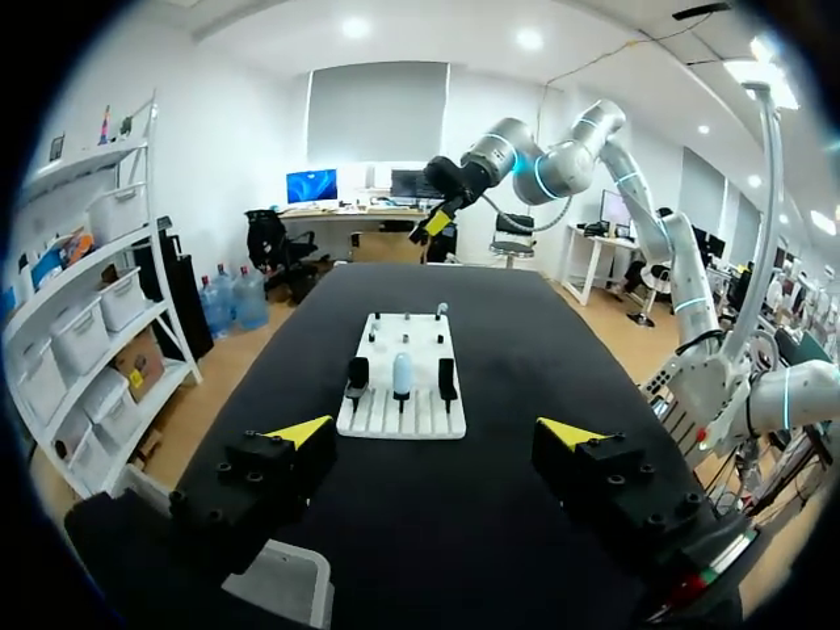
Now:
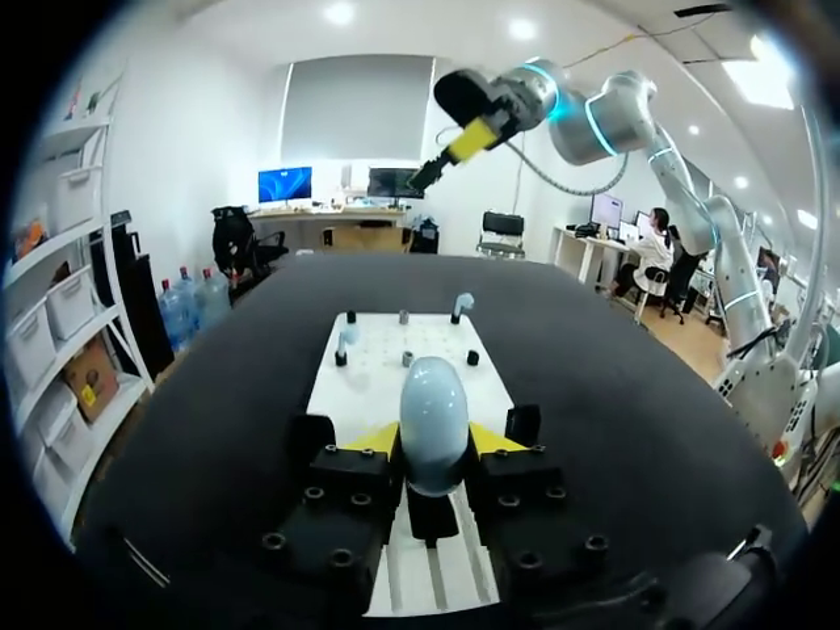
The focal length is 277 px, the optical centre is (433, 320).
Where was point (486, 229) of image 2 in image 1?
[498, 229]
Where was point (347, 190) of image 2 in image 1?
[371, 191]
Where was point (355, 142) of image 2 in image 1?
[377, 145]
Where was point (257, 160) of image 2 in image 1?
[285, 163]
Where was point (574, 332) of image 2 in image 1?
[519, 327]
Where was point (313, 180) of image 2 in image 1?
[338, 181]
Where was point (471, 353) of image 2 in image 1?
[440, 336]
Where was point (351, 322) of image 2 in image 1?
[377, 318]
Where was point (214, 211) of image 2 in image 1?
[248, 214]
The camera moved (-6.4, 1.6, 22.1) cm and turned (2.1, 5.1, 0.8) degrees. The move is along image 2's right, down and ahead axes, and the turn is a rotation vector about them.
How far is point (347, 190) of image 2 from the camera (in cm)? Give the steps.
Match in image 1: (371, 191)
Lens distortion: too large to triangulate
Estimated depth ≈ 249.5 cm
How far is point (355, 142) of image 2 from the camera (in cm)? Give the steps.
Match in image 1: (377, 145)
Lens distortion: too large to triangulate
Estimated depth ≈ 228.1 cm
